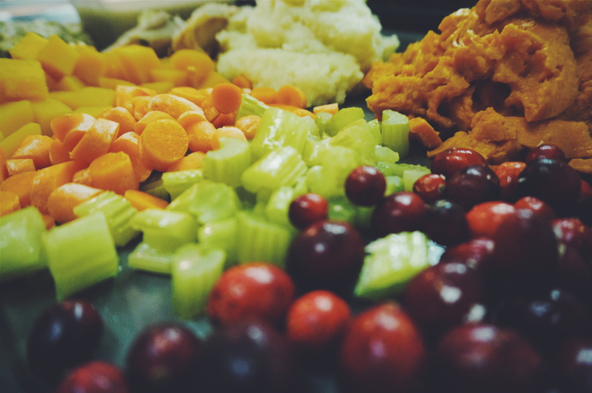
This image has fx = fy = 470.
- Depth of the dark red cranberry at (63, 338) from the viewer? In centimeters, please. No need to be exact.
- About 8 cm.
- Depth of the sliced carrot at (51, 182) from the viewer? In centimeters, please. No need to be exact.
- About 13 cm.
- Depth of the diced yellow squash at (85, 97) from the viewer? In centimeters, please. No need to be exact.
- About 17 cm.
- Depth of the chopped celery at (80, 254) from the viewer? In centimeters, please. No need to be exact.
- About 10 cm.
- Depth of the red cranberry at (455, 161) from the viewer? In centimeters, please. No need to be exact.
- About 12 cm.
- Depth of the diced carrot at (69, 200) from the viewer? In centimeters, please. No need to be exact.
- About 12 cm.
